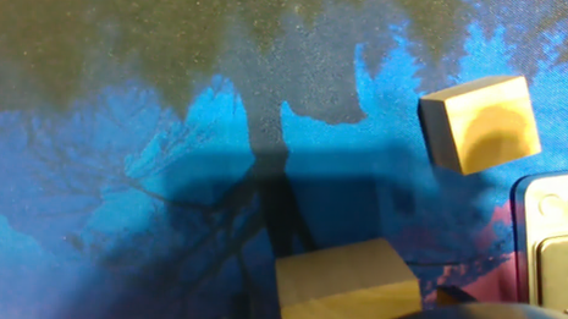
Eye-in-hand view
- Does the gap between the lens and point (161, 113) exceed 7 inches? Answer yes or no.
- Yes.
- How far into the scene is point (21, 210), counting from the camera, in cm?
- 23.1 centimeters.
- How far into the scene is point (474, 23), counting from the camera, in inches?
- 9.2 inches.
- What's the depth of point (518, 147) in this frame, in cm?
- 21.1 centimeters.
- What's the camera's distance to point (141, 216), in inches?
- 9.2 inches.
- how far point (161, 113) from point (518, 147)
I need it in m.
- 0.139 meters.
